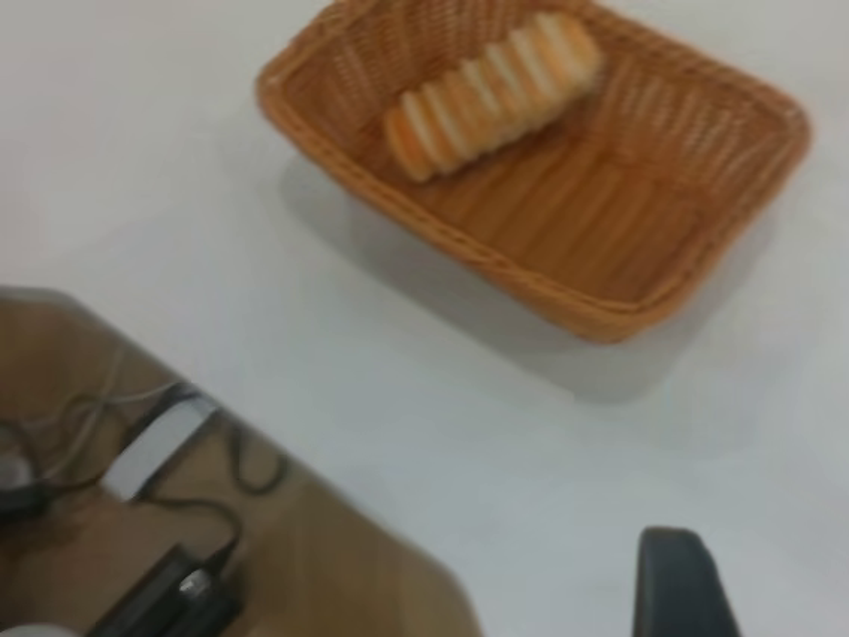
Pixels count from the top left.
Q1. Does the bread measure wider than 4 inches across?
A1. No

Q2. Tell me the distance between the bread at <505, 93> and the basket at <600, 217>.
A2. 3.9 inches

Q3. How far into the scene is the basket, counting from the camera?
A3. 23.4 inches

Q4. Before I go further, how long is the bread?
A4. 5.7 inches

